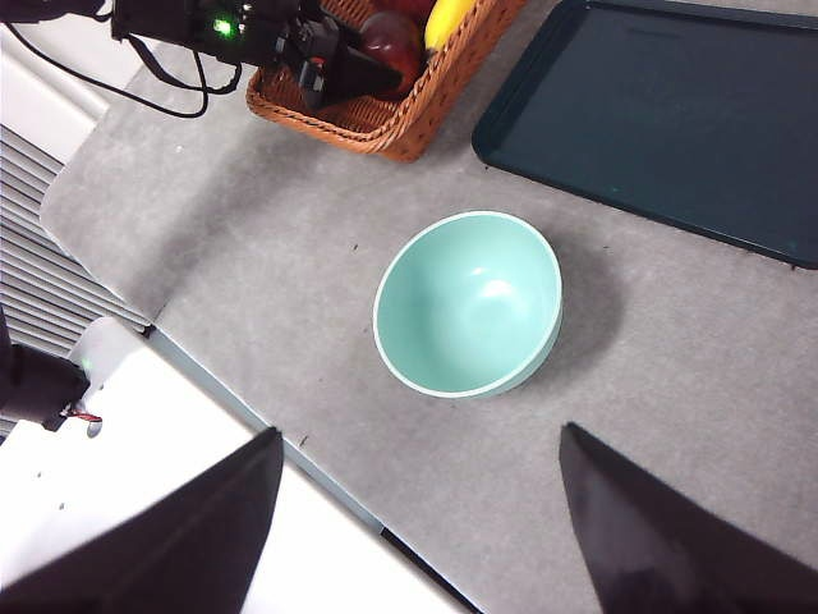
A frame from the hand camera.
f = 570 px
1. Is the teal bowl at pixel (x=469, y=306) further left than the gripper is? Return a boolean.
False
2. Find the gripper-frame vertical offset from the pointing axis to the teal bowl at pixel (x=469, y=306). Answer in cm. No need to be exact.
7 down
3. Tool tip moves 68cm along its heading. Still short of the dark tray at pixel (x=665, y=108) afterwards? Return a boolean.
False
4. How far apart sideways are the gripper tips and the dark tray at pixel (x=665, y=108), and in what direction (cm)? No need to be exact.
17 right
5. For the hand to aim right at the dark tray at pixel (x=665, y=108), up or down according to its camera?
up
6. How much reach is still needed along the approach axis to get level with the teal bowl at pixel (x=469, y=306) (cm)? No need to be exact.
26
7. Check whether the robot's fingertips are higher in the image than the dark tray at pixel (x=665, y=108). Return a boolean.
False
